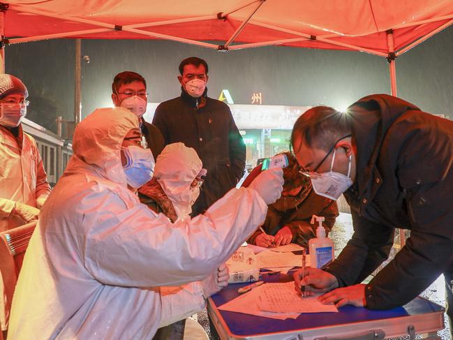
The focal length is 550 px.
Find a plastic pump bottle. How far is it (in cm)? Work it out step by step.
Pixel: (320, 246)
Endpoints: (318, 216), (321, 267)
Apparent span = sqrt((321 - 318)^2 + (267 - 216)^2) = 51 px
True span: about 16.9 cm
Depth = focal length * true span / apparent span = 550 * 16.9 / 51 = 182.3 cm
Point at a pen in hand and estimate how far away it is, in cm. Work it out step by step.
Pixel: (303, 272)
Endpoints: (302, 297), (304, 248)
Apparent span = sqrt((304 - 302)^2 + (297 - 248)^2) = 49 px
True span: about 14.3 cm
Depth = focal length * true span / apparent span = 550 * 14.3 / 49 = 160.5 cm
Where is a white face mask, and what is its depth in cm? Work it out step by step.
Pixel: (331, 181)
Endpoints: (314, 190), (350, 171)
Apparent span = sqrt((350 - 314)^2 + (190 - 171)^2) = 41 px
True span: about 12.4 cm
Depth = focal length * true span / apparent span = 550 * 12.4 / 41 = 166.3 cm
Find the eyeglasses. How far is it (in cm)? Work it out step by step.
Pixel: (324, 158)
Endpoints: (306, 175), (350, 134)
Apparent span = sqrt((350 - 306)^2 + (175 - 134)^2) = 60 px
True span: about 18.4 cm
Depth = focal length * true span / apparent span = 550 * 18.4 / 60 = 168.7 cm
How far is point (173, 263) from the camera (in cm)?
133.0
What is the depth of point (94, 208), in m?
1.351
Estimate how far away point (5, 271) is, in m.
1.638
